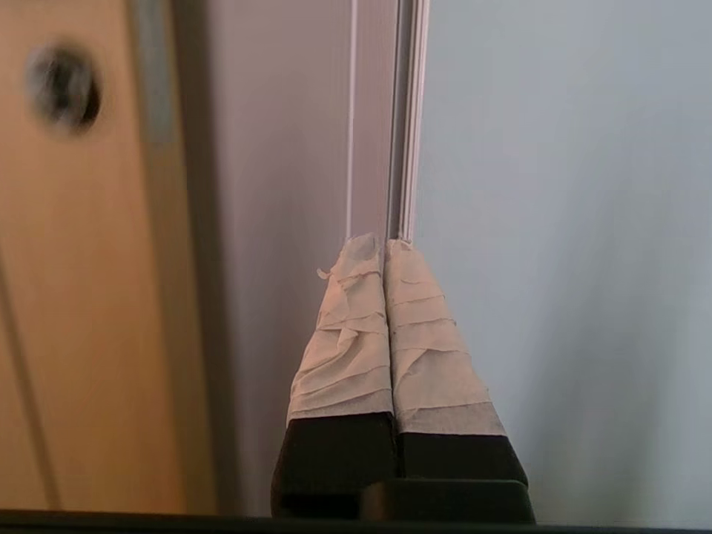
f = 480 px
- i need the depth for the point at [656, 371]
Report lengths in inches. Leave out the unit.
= 25.6
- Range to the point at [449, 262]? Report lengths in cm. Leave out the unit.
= 63.2
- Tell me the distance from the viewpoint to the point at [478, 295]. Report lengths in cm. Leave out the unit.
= 64.2
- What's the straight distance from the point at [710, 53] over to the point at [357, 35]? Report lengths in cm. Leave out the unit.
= 37.0
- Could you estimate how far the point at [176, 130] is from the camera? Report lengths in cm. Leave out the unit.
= 54.5
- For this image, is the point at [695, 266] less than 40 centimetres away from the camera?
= No.
